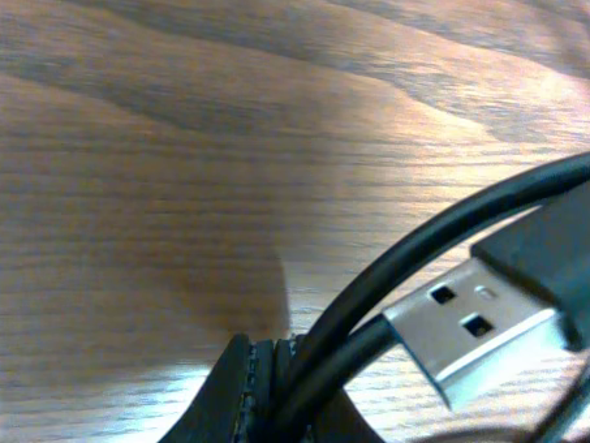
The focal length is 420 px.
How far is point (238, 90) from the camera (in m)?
0.096
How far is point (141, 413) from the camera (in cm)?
9.9
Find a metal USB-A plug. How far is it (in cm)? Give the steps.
Pixel: (476, 327)
Opposite edges: (416, 361), (529, 294)
Size in the image = √((529 - 416)² + (361 - 294)²) = 131 px
Physical size ≈ 1.9 cm
Depth = focal length · physical size / size in the image = 420 · 1.9 / 131 = 6.1 cm
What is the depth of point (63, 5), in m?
0.086
